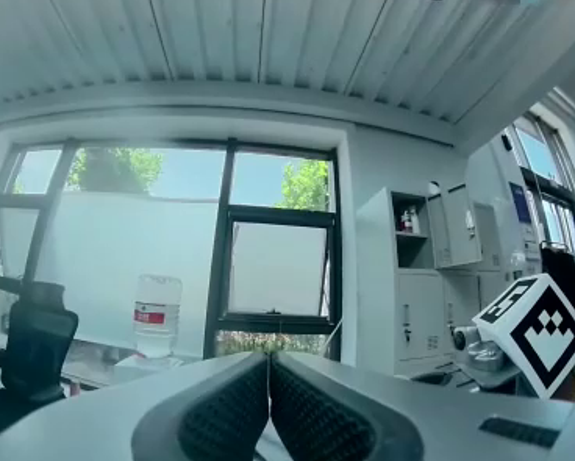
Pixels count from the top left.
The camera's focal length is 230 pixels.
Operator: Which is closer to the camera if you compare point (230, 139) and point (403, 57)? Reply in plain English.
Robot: Point (403, 57) is closest.
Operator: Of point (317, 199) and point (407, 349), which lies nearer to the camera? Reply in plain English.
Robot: The closer one is point (407, 349).
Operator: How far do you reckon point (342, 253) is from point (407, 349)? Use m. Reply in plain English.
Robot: About 0.98 m.
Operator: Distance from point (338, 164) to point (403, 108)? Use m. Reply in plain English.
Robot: Just about 0.94 m.
